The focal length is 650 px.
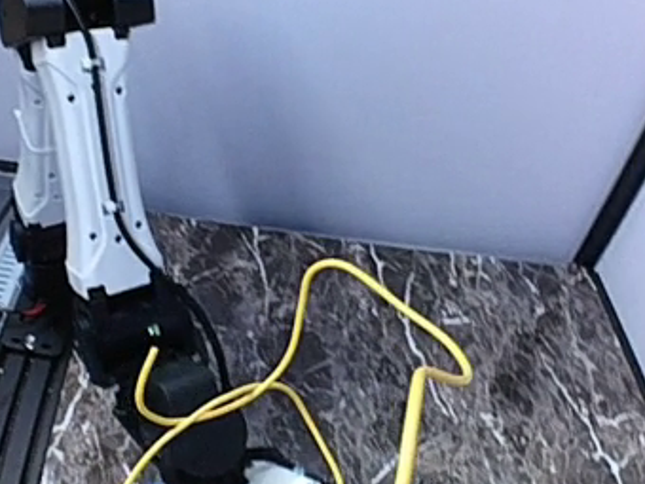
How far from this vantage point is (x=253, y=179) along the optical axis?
880 mm

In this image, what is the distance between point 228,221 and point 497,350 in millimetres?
413

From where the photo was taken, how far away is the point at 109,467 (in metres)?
0.58

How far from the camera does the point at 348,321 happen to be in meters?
0.79

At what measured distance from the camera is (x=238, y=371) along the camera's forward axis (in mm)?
699

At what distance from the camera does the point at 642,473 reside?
0.68 meters

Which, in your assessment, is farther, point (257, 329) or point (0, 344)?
point (257, 329)

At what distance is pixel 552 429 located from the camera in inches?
28.02

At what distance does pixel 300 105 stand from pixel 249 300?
251 mm

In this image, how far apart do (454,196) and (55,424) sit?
2.001ft

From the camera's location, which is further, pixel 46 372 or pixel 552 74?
pixel 552 74

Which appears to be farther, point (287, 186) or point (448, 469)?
point (287, 186)

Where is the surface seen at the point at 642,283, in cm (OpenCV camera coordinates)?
(46.1, 6.7, 86.5)

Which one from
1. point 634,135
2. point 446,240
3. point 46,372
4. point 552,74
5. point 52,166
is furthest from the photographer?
point 446,240

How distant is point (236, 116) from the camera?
2.671ft

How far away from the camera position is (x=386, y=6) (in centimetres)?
72.3

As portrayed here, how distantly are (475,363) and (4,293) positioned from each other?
564 millimetres

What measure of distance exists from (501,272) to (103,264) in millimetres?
631

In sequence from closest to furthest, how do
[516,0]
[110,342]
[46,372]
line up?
[110,342]
[46,372]
[516,0]

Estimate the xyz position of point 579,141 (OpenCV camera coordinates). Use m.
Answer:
(0.365, -0.140, 0.866)

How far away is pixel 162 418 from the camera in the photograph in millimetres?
394

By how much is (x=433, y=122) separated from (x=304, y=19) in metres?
0.22

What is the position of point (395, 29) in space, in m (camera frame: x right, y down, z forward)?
(0.085, -0.253, 0.744)
